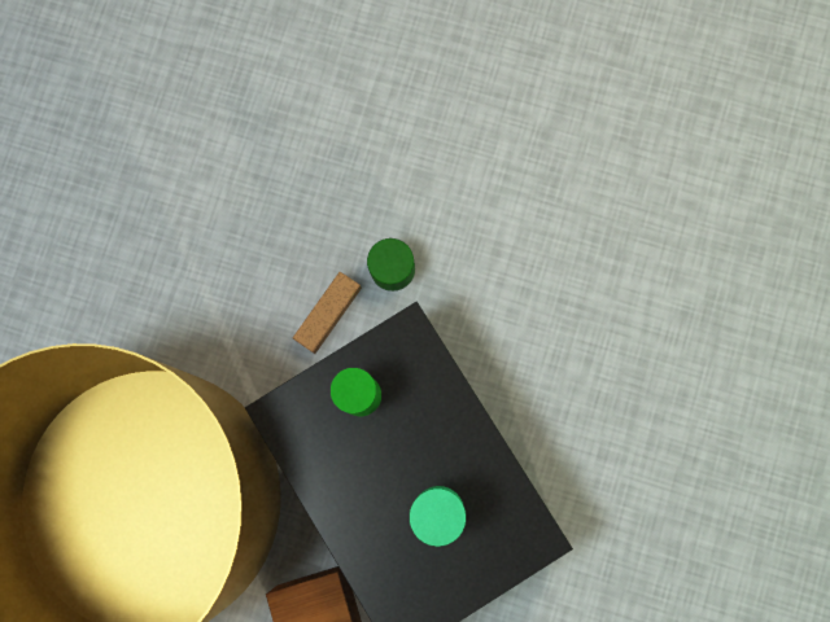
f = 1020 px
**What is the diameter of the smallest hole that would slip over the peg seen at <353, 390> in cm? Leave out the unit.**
2.3

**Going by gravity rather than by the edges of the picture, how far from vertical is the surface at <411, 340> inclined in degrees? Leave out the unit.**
90

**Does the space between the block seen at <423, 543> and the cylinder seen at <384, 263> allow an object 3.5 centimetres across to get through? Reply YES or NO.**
NO

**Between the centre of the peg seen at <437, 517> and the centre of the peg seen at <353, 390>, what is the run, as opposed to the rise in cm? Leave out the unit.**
7.7

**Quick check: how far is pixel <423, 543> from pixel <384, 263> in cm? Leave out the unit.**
17.0

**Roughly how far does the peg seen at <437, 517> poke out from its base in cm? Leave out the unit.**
5.0

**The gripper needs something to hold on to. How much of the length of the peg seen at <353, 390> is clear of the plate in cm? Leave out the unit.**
4.5

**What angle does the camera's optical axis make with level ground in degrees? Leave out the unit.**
82

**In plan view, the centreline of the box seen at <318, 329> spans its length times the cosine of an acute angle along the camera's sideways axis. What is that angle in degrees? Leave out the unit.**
55

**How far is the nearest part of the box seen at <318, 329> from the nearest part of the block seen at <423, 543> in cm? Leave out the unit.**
1.5

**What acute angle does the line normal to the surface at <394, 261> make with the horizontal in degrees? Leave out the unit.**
90

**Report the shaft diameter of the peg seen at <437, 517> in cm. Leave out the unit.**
2.8

